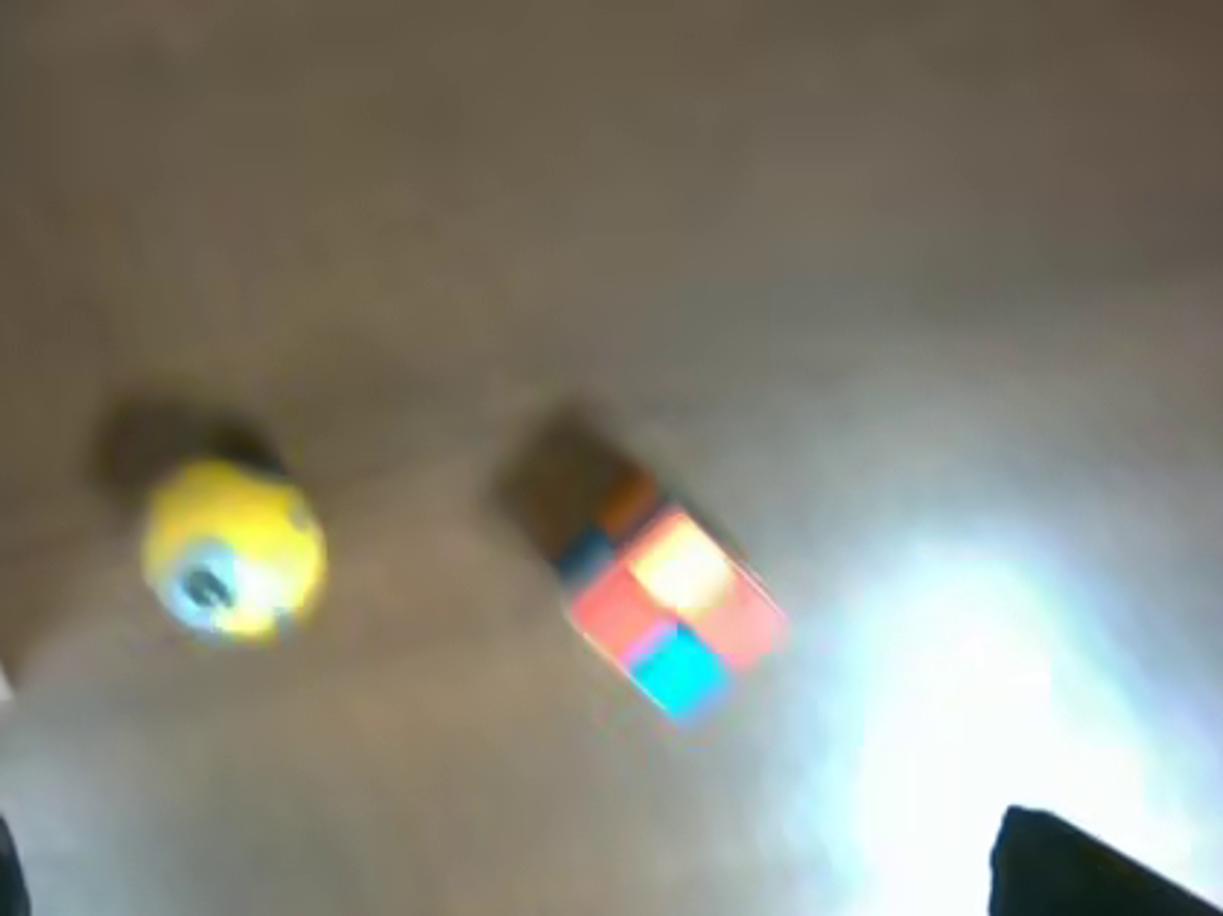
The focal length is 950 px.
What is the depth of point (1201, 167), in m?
0.308
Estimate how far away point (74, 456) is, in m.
0.342
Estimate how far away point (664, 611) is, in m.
0.301
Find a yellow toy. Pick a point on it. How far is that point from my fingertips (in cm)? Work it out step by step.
Where the fingertips would meet: at (479, 869), depth ≈ 9.5 cm
Yellow toy: at (234, 549), depth ≈ 29.1 cm
Ahead = object depth - fingertip depth = 29.1 - 9.5 = 19.6 cm
Right of the fingertips ≈ -7.6 cm
Down from the fingertips ≈ -2.6 cm
Distance = sqrt(ahead^2 + right^2 + down^2) = sqrt(19.6^2 + (-7.6)^2 + (-2.6)^2) = 21.2 cm
